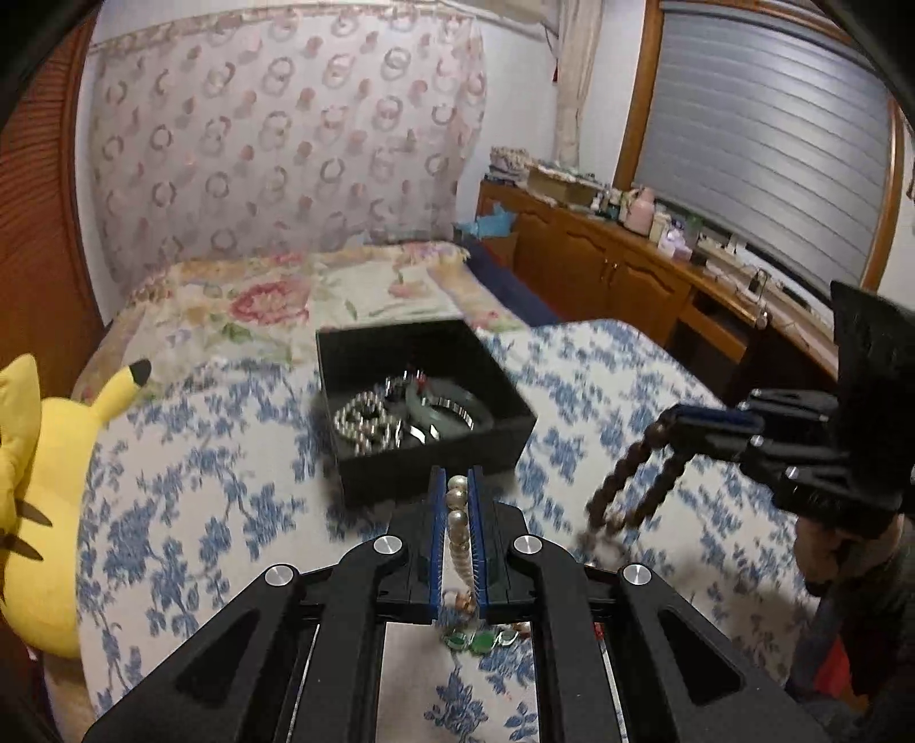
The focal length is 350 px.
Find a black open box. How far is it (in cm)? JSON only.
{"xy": [504, 440], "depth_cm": 22.5}
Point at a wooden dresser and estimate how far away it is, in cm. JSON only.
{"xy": [629, 258], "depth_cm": 129.7}
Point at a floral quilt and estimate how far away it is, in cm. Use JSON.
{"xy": [343, 292], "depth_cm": 102.5}
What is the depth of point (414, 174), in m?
1.788
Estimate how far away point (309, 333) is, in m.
0.820
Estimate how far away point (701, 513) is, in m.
0.242
